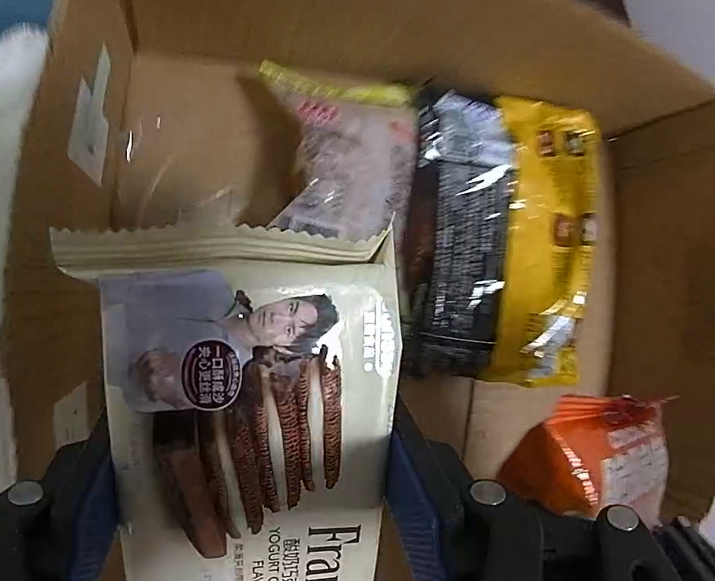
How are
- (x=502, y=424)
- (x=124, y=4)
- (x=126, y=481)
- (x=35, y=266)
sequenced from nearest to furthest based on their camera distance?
(x=126, y=481) < (x=35, y=266) < (x=124, y=4) < (x=502, y=424)

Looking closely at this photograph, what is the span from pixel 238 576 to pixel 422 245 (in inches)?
6.91

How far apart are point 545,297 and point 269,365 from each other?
18.7cm

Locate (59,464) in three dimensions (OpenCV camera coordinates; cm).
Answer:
(-5.5, 3.4, 7.5)

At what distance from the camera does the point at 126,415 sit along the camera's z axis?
80mm

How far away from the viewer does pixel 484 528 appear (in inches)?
2.89

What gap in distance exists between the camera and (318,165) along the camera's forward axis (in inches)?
7.67

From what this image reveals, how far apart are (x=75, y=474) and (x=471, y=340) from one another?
0.19 metres

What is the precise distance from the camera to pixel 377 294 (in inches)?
3.74

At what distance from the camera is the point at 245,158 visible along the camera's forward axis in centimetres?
22.2

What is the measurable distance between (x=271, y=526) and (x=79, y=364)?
0.12 metres

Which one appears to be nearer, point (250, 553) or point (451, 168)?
point (250, 553)

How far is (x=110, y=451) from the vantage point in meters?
0.08

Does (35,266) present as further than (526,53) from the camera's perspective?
No

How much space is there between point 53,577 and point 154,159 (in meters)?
0.20

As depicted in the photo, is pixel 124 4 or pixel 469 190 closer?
pixel 124 4

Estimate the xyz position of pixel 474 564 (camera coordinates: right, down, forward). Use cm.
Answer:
(2.1, 4.4, 6.9)

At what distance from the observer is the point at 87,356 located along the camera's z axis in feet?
0.57

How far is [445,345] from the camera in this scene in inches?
9.22

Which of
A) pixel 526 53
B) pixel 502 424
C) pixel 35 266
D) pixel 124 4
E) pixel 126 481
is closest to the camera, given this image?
pixel 126 481

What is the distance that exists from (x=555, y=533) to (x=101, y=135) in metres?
0.20

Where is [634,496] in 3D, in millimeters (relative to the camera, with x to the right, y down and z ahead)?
(100, 70, 137)

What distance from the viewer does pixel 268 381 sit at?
0.09 m
